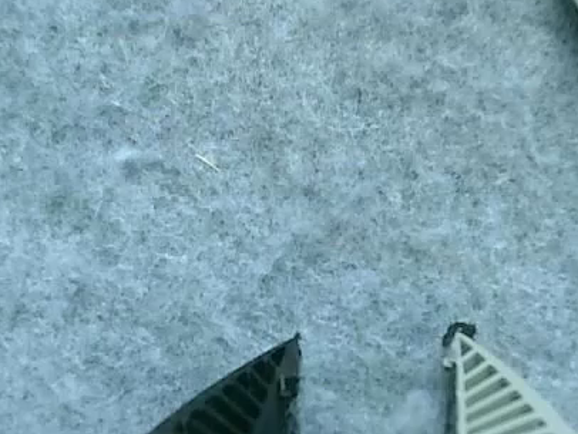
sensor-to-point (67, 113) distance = 15.0cm.
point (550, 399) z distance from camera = 12.4cm.
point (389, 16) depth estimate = 13.9cm.
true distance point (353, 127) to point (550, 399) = 6.9cm.
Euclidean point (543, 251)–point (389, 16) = 5.9cm.
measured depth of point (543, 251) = 12.8cm.
